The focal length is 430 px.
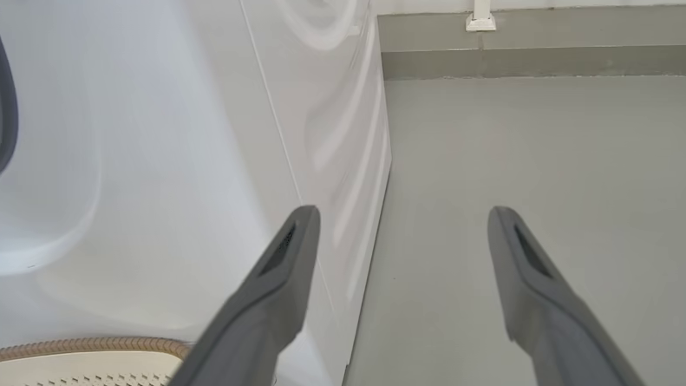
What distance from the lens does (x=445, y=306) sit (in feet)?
1.84

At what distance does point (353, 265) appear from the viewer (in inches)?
20.19

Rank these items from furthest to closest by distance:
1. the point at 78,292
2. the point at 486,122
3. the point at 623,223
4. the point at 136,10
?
the point at 486,122, the point at 623,223, the point at 78,292, the point at 136,10

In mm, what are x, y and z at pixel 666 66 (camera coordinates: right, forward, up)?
(749, 895, 295)

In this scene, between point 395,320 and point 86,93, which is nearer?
point 86,93

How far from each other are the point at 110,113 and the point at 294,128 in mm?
121

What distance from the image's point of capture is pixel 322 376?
42.7 cm

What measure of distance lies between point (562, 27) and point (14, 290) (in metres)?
1.17

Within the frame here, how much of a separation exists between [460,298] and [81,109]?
472 mm

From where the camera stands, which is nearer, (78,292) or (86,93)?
(86,93)

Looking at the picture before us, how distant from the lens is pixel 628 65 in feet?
3.00

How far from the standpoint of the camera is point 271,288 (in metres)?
0.08

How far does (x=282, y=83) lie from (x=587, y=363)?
0.27 metres

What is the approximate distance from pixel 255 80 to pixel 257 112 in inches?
0.76

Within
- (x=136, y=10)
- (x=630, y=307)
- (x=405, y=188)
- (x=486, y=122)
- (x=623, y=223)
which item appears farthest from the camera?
(x=486, y=122)

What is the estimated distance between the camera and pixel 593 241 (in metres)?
0.60

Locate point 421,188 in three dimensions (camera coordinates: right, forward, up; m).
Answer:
(0.139, 0.748, 0.007)

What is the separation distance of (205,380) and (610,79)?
1.13 m

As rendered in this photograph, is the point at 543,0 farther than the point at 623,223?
Yes

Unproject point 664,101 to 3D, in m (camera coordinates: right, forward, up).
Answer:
(0.694, 0.837, 0.199)

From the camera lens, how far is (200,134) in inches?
9.62

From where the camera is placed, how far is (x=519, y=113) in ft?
2.92

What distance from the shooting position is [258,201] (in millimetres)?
277
